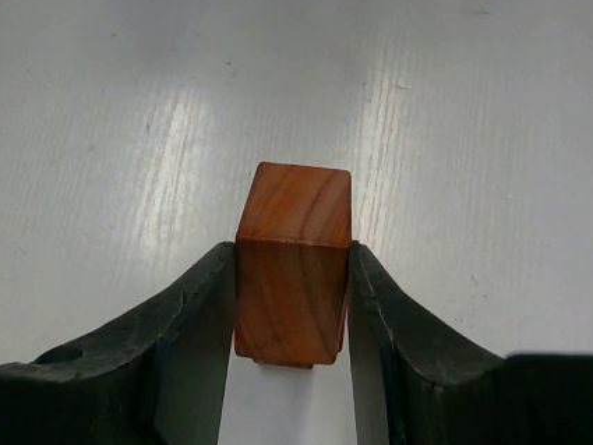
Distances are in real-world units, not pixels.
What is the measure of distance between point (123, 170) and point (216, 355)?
20.8 cm

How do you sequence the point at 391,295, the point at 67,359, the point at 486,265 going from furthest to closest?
the point at 486,265
the point at 391,295
the point at 67,359

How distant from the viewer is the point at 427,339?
85 mm

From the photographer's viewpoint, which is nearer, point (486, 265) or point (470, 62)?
point (486, 265)

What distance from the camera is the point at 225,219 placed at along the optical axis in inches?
11.70

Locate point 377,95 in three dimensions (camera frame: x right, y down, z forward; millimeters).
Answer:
(47, -73, 312)

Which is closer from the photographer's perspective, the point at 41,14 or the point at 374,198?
the point at 374,198

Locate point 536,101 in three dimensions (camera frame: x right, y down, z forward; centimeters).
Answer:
(13.9, -7.0, 31.0)

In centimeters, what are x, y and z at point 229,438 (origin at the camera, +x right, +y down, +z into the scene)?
(-3.2, 10.5, 27.3)

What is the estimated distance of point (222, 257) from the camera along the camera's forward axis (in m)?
0.134

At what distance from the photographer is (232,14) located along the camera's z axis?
32.5cm

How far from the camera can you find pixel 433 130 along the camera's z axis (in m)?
0.307

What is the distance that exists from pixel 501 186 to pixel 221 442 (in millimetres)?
198

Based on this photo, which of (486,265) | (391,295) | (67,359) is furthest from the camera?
(486,265)

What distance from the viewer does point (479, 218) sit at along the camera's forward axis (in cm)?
29.5

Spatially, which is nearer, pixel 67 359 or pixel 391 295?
pixel 67 359

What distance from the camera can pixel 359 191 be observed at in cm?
29.9

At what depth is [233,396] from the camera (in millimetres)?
278

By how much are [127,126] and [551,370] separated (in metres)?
0.304

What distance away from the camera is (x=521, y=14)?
322 millimetres

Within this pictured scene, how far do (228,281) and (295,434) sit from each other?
167 millimetres

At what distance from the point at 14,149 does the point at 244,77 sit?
135mm

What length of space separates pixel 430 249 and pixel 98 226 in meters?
0.178
